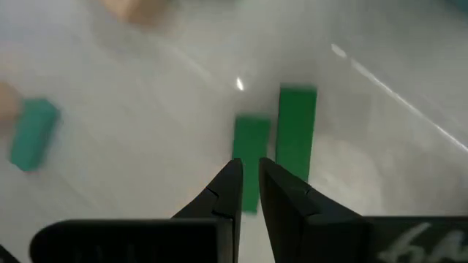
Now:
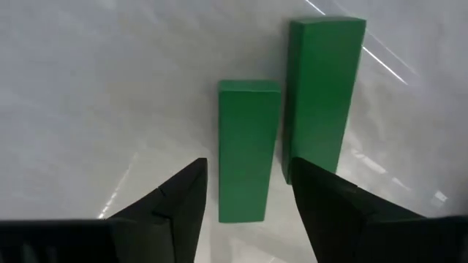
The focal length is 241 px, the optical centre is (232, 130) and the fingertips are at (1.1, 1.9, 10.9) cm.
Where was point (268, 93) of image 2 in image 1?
[263, 123]
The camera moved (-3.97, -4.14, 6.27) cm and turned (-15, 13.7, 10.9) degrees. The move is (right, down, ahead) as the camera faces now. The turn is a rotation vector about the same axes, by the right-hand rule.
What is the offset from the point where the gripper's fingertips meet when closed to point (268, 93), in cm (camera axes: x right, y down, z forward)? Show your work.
Match in image 1: (263, 123)
Lens distortion: small
Without the rotation = (263, 123) rotated by (15, -13.7, -10.9) degrees = (197, 58)
Shift in x = 197 - 268 = -71 px
Pixels from centre = 197 - 232 = -35 px
Depth = (focal length · move right - pixels from centre · move ahead) / shift = (241 · (-3.97) - (-35) · 6.27) / (-71) = (-956.77 - (-219.45)) / (-71) = -737.32 / (-71) = 10.4 cm
Right of the camera = (x - centre x) · depth / focal length = (268 - 232) · 10.4 / 241 = 1.6 cm
Down from the camera = (y - centre y) · depth / focal length = (93 - 130) · 10.4 / 241 = -1.6 cm
Offset = (right, down, depth) - fingertips = (1.6, -1.6, 10.4) - (1.1, 1.9, 10.9) = (0.5, -3.5, -0.5) cm
Between the fingers? no
